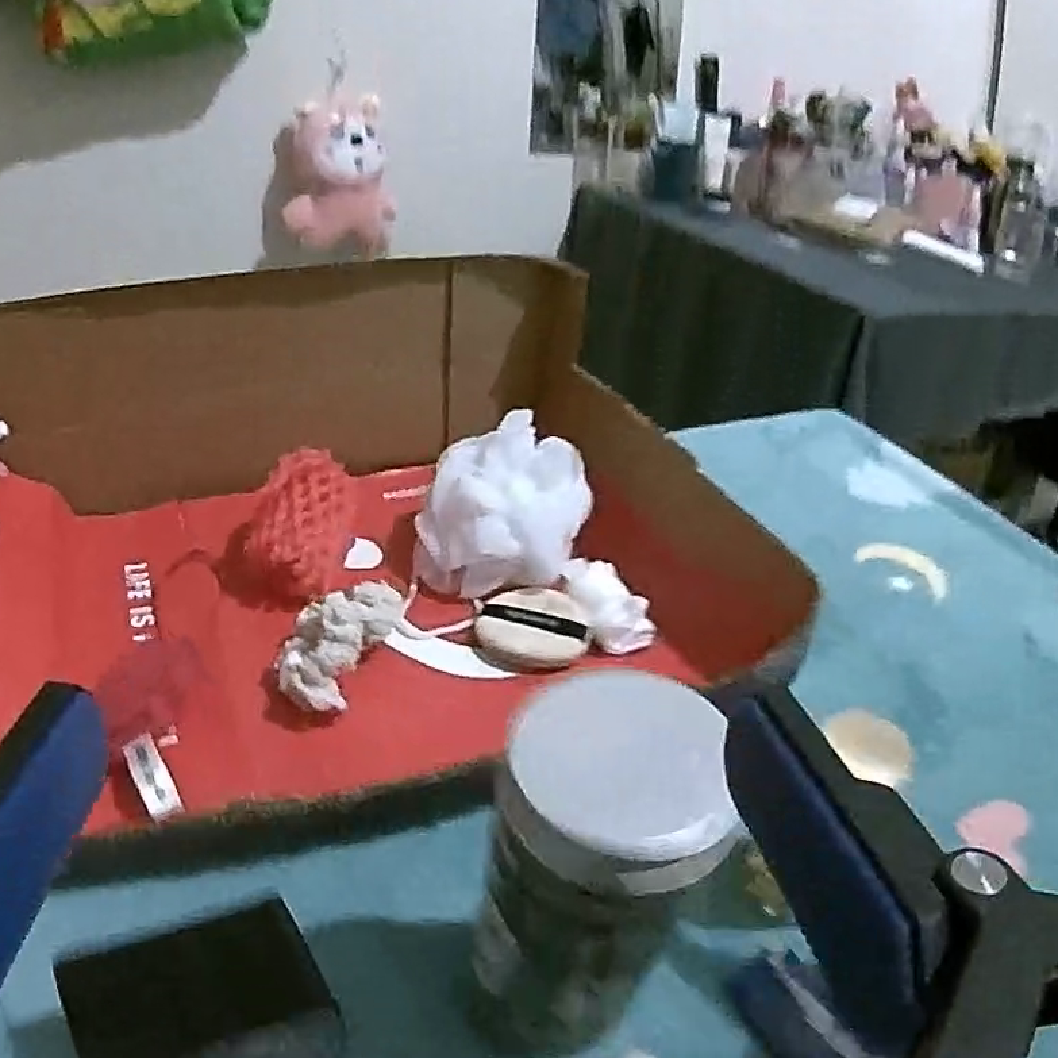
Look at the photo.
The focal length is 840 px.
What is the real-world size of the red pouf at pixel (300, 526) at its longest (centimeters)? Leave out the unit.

8

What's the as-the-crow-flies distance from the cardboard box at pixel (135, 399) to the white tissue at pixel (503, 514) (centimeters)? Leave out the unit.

21

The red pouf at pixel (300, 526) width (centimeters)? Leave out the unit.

5

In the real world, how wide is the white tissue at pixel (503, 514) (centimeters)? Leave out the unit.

8

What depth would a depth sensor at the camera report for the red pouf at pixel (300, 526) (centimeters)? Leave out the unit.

40

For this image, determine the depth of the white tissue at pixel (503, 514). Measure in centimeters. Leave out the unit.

41

